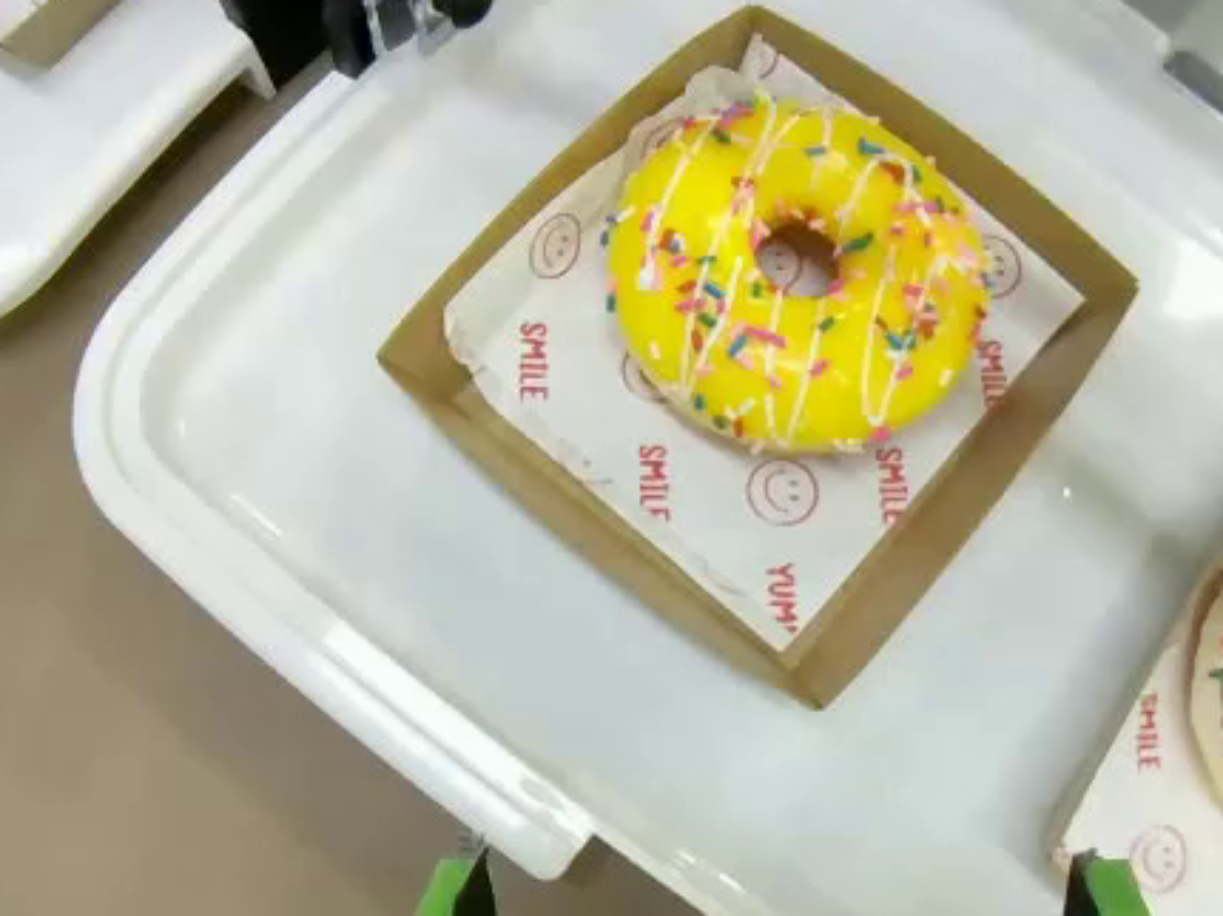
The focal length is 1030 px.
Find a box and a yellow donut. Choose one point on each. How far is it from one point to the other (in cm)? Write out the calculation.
Box: pixel (922, 539), depth ≈ 25.1 cm
Yellow donut: pixel (792, 374), depth ≈ 22.8 cm
Gap across the image ≈ 4.9 cm
Depth gap = 25.1 − 22.8 = 2.3 cm
Total distance = √(gap across the image² + depth gap²) = √(4.9² + 2.3²) = 5.4 cm
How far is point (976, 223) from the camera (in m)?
0.258
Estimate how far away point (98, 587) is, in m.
0.244
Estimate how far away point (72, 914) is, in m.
0.231
